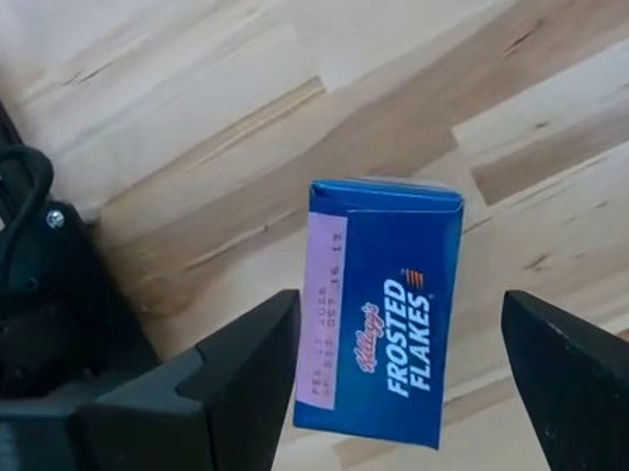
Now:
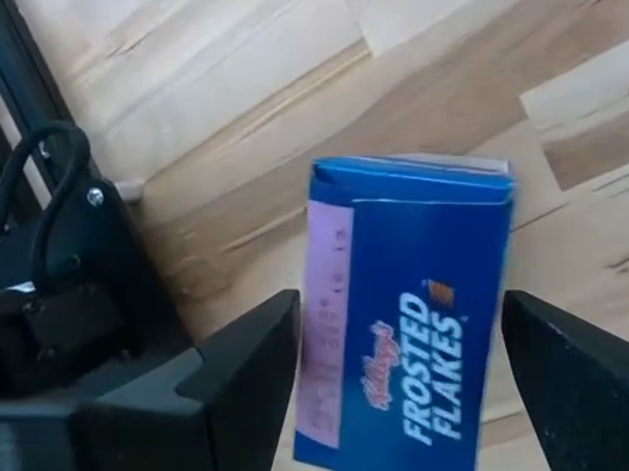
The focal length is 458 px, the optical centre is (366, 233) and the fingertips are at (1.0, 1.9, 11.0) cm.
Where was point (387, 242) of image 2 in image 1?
[374, 242]
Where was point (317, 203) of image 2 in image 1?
[317, 214]
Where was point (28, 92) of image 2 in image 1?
out of view
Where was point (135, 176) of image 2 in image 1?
[92, 199]
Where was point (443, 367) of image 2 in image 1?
[417, 334]
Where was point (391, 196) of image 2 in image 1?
[376, 207]
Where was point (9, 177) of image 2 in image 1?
out of view
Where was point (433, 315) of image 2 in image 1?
[408, 295]
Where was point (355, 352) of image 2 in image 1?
[348, 328]
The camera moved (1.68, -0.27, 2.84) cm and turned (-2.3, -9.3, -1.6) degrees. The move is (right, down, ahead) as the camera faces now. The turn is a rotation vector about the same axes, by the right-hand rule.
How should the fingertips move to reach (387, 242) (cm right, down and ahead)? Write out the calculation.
In image 1: (374, 242)
Lens distortion: small
Without the rotation = (374, 242) rotated by (2.3, 9.3, 1.6) degrees = (449, 225)
Parallax in x = 449 − 387 = 62 px
Pixels from centre = 449 − 366 = 83 px
Depth = (focal length × move right − pixels from centre × move ahead) / parallax = (458 × 1.68 − 83 × 2.84) / 62 = (769.44 − 235.72) / 62 = 533.72 / 62 = 8.6 cm
Right of the camera = (x − centre x) × depth / focal length = (387 − 366) × 8.6 / 458 = 0.4 cm
Down from the camera = (y − centre y) × depth / focal length = (242 − 233) × 8.6 / 458 = 0.2 cm
From the fingertips = (right, down, depth) − fingertips = (0.4, 0.2, 8.6) − (1.0, 1.9, 11.0) = (-0.6, -1.7, -2.4) cm
Is that point where the fingertips would close? no
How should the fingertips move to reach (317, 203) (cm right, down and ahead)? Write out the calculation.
In image 1: (317, 214)
Lens distortion: small
Without the rotation = (317, 214) rotated by (2.3, 9.3, 1.6) degrees = (392, 195)
Parallax in x = 392 − 317 = 75 px
Pixels from centre = 392 − 366 = 26 px
Depth = (focal length × move right − pixels from centre × move ahead) / parallax = (458 × 1.68 − 26 × 2.84) / 75 = (769.44 − 73.84) / 75 = 695.6 / 75 = 9.3 cm
Right of the camera = (x − centre x) × depth / focal length = (317 − 366) × 9.3 / 458 = -1.0 cm
Down from the camera = (y − centre y) × depth / focal length = (203 − 233) × 9.3 / 458 = -0.6 cm
From the fingertips = (right, down, depth) − fingertips = (-1.0, -0.6, 9.3) − (1.0, 1.9, 11.0) = (-2.0, -2.5, -1.7) cm
Is that point where the fingertips would close? no
